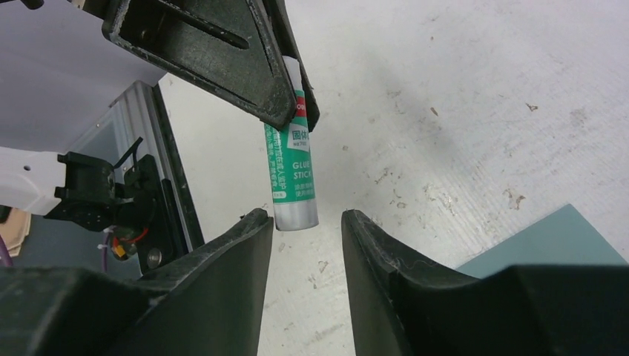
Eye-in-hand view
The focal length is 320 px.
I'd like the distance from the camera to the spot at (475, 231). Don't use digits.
thirty-one centimetres
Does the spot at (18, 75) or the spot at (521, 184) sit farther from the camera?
the spot at (18, 75)
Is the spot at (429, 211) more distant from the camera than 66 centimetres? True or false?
false
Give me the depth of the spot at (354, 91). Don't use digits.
forty-two centimetres
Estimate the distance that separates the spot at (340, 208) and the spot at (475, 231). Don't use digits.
fourteen centimetres
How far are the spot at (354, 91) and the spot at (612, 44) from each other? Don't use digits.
twenty-six centimetres
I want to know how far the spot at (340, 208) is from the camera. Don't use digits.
thirty-eight centimetres
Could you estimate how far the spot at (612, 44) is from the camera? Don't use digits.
thirty centimetres
